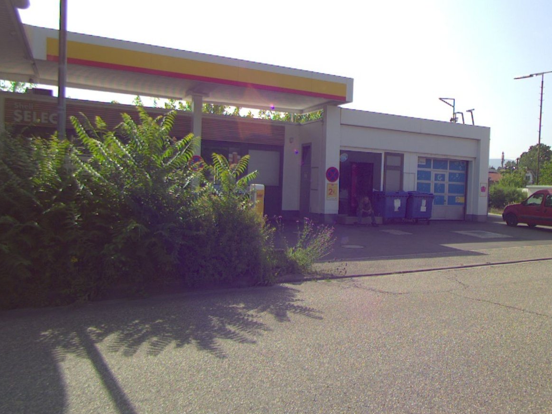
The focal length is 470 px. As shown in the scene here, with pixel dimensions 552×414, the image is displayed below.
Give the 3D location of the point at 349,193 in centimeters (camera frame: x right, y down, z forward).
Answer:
(294, -49, 1825)

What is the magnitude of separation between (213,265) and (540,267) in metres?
7.03

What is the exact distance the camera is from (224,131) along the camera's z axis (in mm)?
18835

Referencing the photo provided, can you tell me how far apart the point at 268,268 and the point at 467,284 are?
11.1 ft

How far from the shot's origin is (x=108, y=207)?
7194 mm

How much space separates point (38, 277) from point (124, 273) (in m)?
1.09

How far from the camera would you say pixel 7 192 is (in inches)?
259

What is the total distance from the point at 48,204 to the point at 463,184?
1932 centimetres

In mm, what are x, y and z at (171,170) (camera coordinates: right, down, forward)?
(-1743, -596, 8134)

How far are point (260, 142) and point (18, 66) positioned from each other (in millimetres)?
8735

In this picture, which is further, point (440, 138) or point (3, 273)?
point (440, 138)

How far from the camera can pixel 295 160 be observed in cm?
2018

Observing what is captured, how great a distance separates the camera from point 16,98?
1611cm

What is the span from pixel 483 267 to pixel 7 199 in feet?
27.7

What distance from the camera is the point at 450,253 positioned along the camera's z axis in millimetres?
11266

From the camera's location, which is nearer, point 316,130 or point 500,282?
point 500,282

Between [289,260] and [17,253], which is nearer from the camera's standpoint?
[17,253]

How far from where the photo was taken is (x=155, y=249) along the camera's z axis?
7.03 meters

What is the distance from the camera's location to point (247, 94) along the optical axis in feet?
60.4

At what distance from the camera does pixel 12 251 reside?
6.24 meters

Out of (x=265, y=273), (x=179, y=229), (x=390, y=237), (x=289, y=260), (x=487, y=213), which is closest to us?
(x=179, y=229)

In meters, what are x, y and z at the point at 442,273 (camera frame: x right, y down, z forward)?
(3.21, 1.23, 8.74)

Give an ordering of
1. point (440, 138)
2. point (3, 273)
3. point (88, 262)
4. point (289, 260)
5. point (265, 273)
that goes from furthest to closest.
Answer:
1. point (440, 138)
2. point (289, 260)
3. point (265, 273)
4. point (88, 262)
5. point (3, 273)
